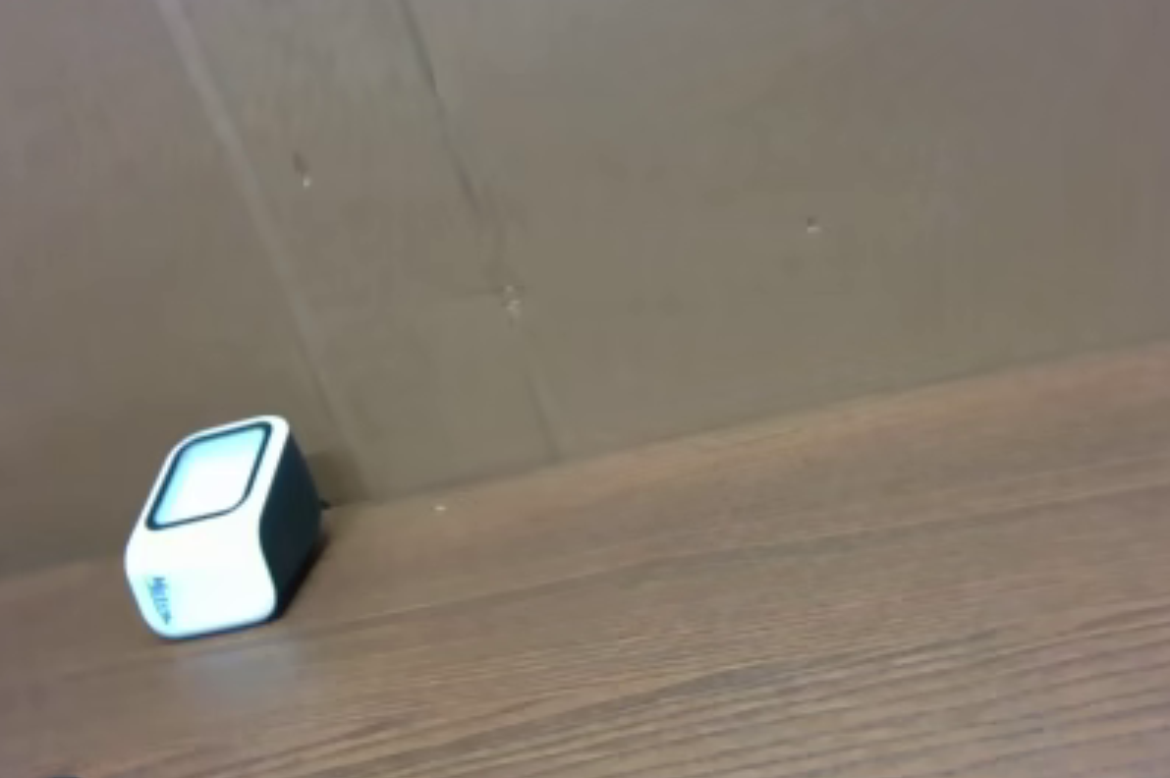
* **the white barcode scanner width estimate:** 119 mm
